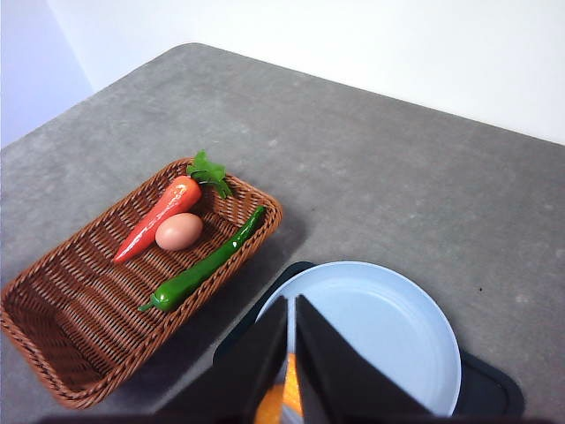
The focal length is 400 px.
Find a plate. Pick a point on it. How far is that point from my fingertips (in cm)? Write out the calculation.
Where the fingertips would meet: pixel (292, 306), depth ≈ 12.3 cm
Plate: pixel (381, 313), depth ≈ 42.8 cm
Ahead = object depth − fingertip depth = 42.8 − 12.3 = 30.5 cm
Right of the fingertips ≈ 9.8 cm
Down from the fingertips ≈ 8.0 cm
Distance = √(ahead² + right² + down²) = √(30.5² + 9.8² + 8.0²) = 33.0 cm
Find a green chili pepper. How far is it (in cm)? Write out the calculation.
Position in the image: (169, 295)
Edges: (157, 307), (263, 207)
Apparent span = √((263 − 157)² + (307 − 207)²) = 146 px
Physical span ≈ 16.4 cm
Distance from the camera = focal length × physical span / apparent span = 400 × 16.4 / 146 = 44.9 cm
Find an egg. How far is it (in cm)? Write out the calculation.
Position in the image: (179, 230)
Edges: (156, 231), (201, 231)
Apparent span = 201 − 156 = 45 px
Physical span ≈ 5.4 cm
Distance from the camera = focal length × physical span / apparent span = 400 × 5.4 / 45 = 48.0 cm
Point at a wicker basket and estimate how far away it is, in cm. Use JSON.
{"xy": [71, 318], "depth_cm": 46.6}
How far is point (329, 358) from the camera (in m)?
0.082
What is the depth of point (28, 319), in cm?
43.3
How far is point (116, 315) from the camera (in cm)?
46.2
